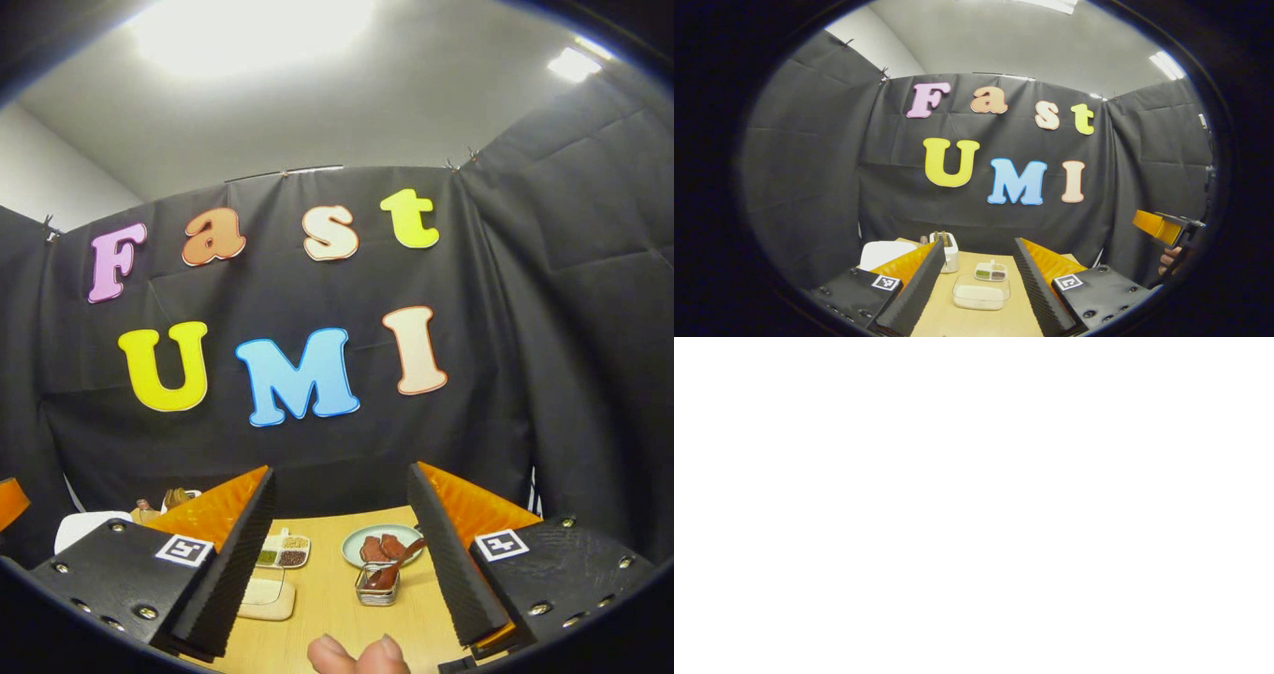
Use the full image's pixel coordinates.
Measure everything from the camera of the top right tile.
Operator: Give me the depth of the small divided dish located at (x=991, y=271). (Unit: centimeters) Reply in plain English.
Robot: The small divided dish located at (x=991, y=271) has a depth from the camera of 68.5 cm.
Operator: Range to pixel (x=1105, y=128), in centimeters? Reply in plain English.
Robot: The camera depth at pixel (x=1105, y=128) is 87.8 cm.
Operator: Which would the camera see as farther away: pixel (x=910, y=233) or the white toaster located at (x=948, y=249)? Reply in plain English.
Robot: When pixel (x=910, y=233) and the white toaster located at (x=948, y=249) are compared by camera distance, the farther is pixel (x=910, y=233).
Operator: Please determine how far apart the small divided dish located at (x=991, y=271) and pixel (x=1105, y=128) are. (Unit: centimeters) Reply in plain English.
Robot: From the small divided dish located at (x=991, y=271) to pixel (x=1105, y=128) it is 136.1 cm.
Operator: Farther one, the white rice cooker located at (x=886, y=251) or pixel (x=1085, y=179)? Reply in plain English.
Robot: Out of the white rice cooker located at (x=886, y=251) and pixel (x=1085, y=179), the one further from the camera is pixel (x=1085, y=179).
